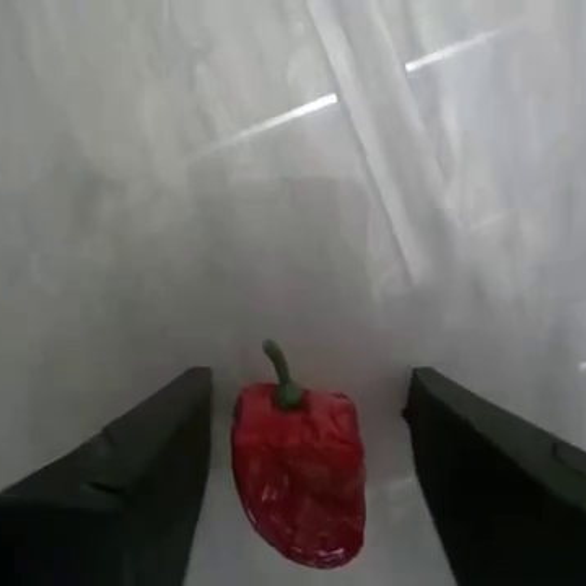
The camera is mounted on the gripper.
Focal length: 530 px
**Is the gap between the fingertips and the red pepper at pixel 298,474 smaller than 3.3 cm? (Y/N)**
Y.

